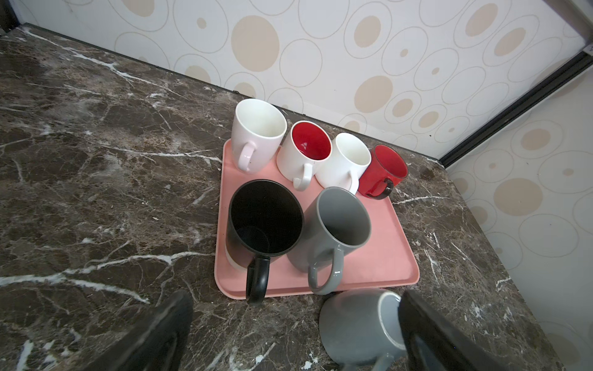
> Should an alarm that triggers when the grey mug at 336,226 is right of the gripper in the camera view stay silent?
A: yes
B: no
B
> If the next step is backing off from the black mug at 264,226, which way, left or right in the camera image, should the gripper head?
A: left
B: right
B
